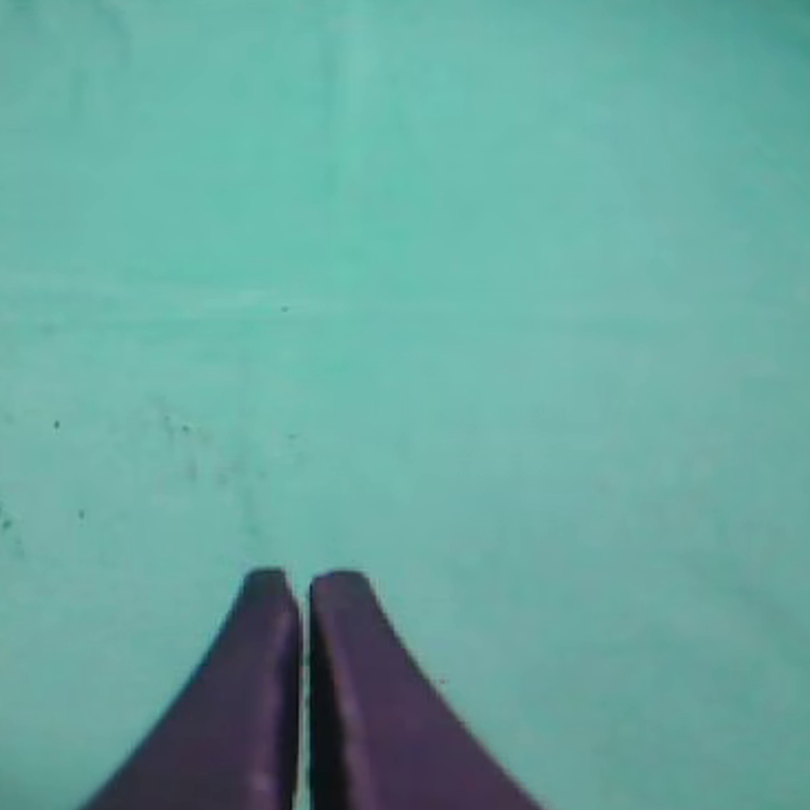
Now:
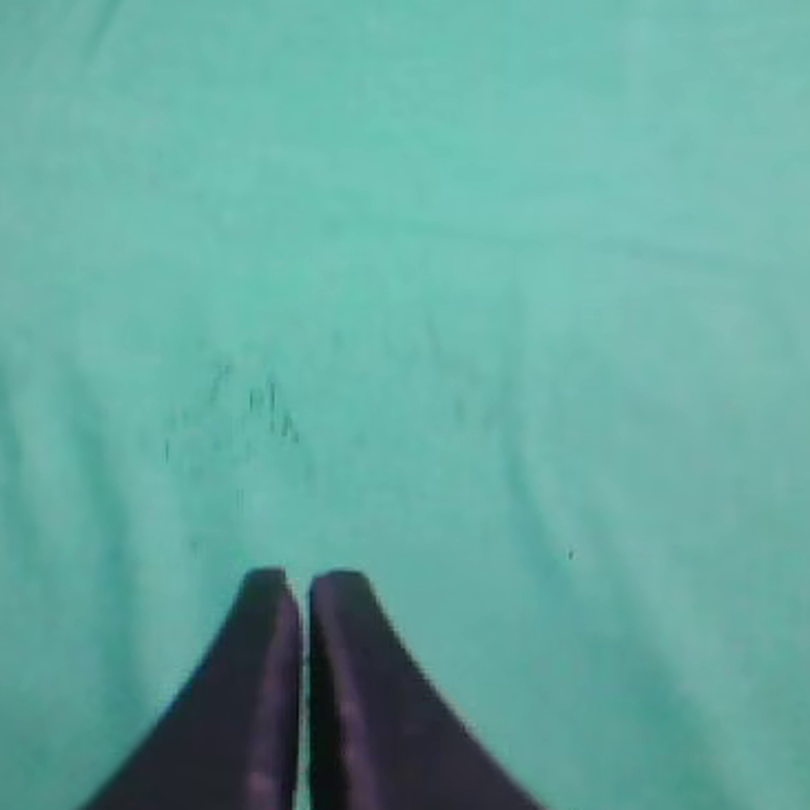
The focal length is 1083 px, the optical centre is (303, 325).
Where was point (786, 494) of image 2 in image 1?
[536, 498]
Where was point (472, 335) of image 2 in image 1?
[202, 403]
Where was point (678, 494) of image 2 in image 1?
[427, 515]
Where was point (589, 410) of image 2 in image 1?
[328, 452]
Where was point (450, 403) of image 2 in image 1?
[180, 468]
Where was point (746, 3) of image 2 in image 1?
[444, 123]
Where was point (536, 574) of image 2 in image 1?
hidden
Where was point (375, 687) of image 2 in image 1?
on the gripper
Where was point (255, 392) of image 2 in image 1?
out of view
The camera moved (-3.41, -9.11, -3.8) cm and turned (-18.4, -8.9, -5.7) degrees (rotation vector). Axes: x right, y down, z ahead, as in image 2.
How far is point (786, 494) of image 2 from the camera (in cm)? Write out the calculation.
Same point in image 1: (536, 498)
Lens distortion: small
With the camera's turn undone = (536, 498) rotated by (18.4, 8.9, 5.7) degrees = (718, 179)
Shift in y = 179 − 494 = -315 px
Pixels from centre = 179 − 325 = -146 px
Depth = (focal length × move down − pixels from centre × move ahead) ÷ shift = (1083 × (-9.11) − (-146) × (-3.8)) ÷ (-315) = (-9866.13 − 554.8) ÷ (-315) = -10420.93 ÷ (-315) = 33.1 cm
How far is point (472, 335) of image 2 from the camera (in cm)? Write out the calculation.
Same point in image 1: (202, 403)
Lens distortion: small
With the camera's turn undone = (202, 403) rotated by (18.4, 8.9, 5.7) degrees = (382, 47)
Shift in y = 47 − 335 = -288 px
Pixels from centre = 47 − 325 = -278 px
Depth = (focal length × move down − pixels from centre × move ahead) ÷ shift = (1083 × (-9.11) − (-278) × (-3.8)) ÷ (-288) = (-9866.13 − 1056.4) ÷ (-288) = -10922.53 ÷ (-288) = 37.9 cm
